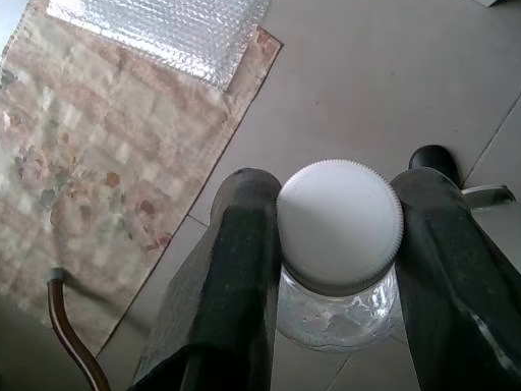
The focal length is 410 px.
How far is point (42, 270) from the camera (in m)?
0.709
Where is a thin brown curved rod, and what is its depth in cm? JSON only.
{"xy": [66, 335], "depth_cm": 62.1}
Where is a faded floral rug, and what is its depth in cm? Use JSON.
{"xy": [103, 142], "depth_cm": 67.1}
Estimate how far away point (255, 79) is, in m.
0.623
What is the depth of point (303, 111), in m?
0.624
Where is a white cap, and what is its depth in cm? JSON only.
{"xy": [340, 215], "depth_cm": 8.1}
